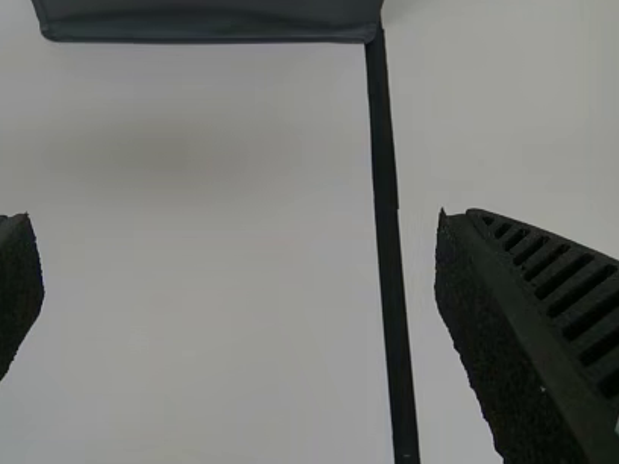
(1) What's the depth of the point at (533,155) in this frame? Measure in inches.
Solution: 19.8 inches.
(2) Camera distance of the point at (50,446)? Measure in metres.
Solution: 0.391 metres.
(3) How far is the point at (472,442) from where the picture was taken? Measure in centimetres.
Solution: 41.8 centimetres.
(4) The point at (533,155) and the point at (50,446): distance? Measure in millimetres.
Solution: 427 millimetres.
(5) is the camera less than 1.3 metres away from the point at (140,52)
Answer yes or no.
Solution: Yes.
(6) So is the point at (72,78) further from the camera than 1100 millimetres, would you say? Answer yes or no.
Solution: No.
